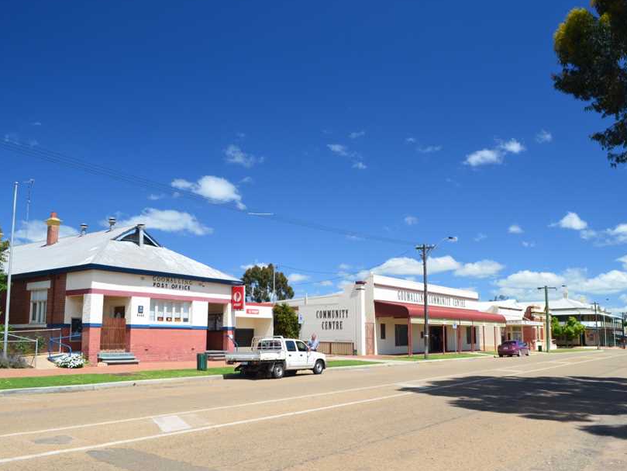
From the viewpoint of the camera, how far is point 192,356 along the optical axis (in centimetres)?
3116

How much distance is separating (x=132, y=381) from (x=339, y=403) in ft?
30.1

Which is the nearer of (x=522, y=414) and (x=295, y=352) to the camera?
(x=522, y=414)

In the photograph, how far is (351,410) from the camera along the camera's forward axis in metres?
12.2

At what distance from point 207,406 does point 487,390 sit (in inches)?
344

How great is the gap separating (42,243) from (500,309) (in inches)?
1999

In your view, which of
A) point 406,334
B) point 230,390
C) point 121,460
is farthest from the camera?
point 406,334

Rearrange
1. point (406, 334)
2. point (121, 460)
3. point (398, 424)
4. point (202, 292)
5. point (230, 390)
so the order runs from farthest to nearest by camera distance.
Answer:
point (406, 334) → point (202, 292) → point (230, 390) → point (398, 424) → point (121, 460)

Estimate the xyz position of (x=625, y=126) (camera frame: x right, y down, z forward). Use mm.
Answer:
(9402, -3288, 16952)

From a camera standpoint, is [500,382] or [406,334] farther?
[406,334]

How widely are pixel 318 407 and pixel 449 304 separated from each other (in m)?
43.3

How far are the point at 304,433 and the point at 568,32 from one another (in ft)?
47.5

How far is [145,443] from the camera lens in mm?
8417

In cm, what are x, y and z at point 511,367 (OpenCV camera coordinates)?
(1028, 683, 2913)

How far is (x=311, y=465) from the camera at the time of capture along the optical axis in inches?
284

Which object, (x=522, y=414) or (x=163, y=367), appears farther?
(x=163, y=367)

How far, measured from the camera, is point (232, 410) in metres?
12.1

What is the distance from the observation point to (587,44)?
16.4 metres

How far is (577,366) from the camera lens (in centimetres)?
3075

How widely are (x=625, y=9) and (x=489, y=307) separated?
180ft

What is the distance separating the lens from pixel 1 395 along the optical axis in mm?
15625

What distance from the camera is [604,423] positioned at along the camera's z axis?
11.1m

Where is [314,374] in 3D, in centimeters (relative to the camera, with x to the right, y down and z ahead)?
(4, 601, 2446)
